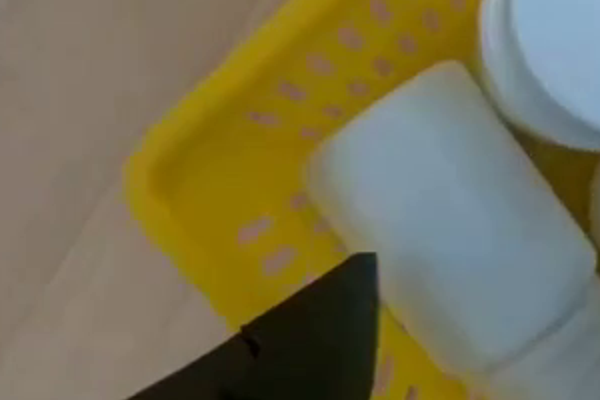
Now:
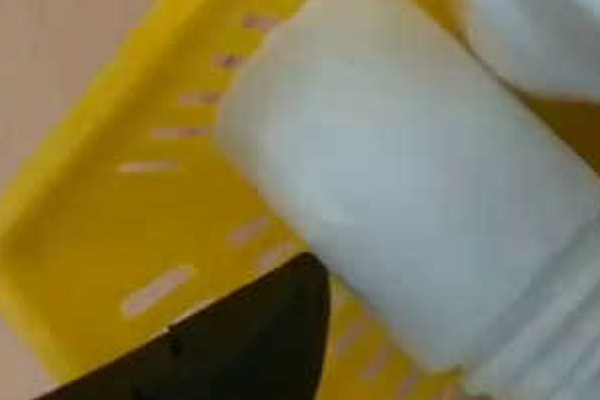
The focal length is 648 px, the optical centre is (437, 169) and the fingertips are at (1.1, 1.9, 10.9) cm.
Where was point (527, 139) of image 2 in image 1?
[536, 201]
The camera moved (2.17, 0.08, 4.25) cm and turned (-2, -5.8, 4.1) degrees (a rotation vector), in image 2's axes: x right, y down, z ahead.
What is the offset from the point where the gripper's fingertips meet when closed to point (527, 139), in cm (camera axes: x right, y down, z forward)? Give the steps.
In image 1: (536, 201)
Lens distortion: small
With the camera's turn undone = (536, 201) rotated by (2, 5.8, -4.1) degrees = (606, 169)
Shift in x = 606 - 527 = 79 px
Pixels from centre = 606 - 437 = 169 px
Depth = (focal length * move right - pixels from centre * move ahead) / shift = (648 * 2.17 - 169 * 4.25) / 79 = (1406.16 - 718.25) / 79 = 687.91 / 79 = 8.7 cm
Right of the camera = (x - centre x) * depth / focal length = (527 - 437) * 8.7 / 648 = 1.2 cm
Down from the camera = (y - centre y) * depth / focal length = (139 - 169) * 8.7 / 648 = -0.4 cm
From the fingertips = (right, down, depth) - fingertips = (1.2, -0.4, 8.7) - (1.1, 1.9, 10.9) = (0.1, -2.3, -2.2) cm
Would the fingertips close on that exact spot? no
